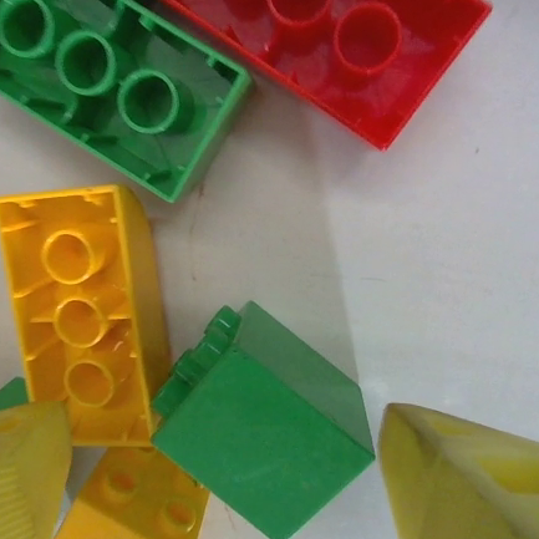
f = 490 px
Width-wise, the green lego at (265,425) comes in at 2 in.
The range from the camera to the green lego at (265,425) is 4 in.
